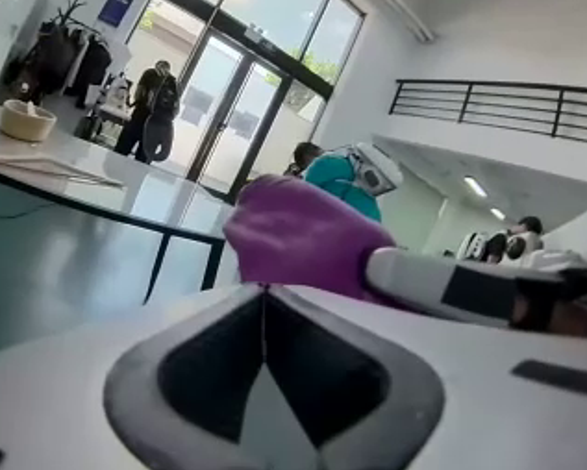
Where in the image do you see any cloth, and how far from the camera (in metres)? If something is missing from the image, reply "NOT_FOUND".
Answer:
(295,228), 0.17 m
Find the dark-legged table and give the pixel. If something is missing from the image, reply "NOT_FOUND".
Answer:
(39,165)
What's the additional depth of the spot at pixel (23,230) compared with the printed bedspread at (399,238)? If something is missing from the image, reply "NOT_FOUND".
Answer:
NOT_FOUND
